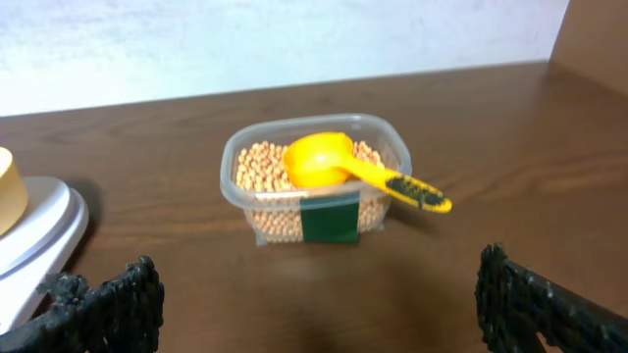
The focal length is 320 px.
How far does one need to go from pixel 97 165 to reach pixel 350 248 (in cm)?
35.0

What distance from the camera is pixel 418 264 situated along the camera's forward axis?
0.268 m

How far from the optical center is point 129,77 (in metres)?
0.538

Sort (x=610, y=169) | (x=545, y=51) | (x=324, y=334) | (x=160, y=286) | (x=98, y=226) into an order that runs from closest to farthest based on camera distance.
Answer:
1. (x=160, y=286)
2. (x=324, y=334)
3. (x=98, y=226)
4. (x=610, y=169)
5. (x=545, y=51)

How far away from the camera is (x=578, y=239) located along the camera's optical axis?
281 mm

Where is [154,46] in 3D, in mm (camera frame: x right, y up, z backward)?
(-254, 209, -514)

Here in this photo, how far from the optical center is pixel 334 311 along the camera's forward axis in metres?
0.238

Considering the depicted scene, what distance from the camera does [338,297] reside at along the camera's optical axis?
246 millimetres

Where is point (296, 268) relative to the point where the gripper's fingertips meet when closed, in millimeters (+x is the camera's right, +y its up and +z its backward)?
(-12, -45, -176)

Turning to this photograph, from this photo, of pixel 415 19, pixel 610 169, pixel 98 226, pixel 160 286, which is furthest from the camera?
pixel 415 19

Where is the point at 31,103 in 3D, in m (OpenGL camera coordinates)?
(-0.479, 0.123, -0.541)

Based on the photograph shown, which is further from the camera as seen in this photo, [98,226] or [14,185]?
[98,226]

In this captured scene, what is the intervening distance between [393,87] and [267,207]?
1.332 feet

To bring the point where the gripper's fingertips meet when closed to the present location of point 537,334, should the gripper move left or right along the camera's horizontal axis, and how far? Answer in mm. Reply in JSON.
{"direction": "right", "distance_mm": 47}

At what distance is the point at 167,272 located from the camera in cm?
27.5

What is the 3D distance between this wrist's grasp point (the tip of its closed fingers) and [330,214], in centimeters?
16.0

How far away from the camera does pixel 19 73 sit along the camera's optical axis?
1.674 ft

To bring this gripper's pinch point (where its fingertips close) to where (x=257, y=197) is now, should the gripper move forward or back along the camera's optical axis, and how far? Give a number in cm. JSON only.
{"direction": "forward", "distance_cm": 14.1}

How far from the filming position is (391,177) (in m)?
0.231

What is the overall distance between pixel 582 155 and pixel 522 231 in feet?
0.577

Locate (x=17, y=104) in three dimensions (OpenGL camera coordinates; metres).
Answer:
(-0.502, 0.120, -0.539)

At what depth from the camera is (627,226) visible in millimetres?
290

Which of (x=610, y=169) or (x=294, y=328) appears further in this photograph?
(x=610, y=169)

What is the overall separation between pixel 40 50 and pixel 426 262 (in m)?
0.629

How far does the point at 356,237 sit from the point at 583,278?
0.592ft

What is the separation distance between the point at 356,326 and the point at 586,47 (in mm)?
639

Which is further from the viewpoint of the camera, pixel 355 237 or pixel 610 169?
pixel 610 169
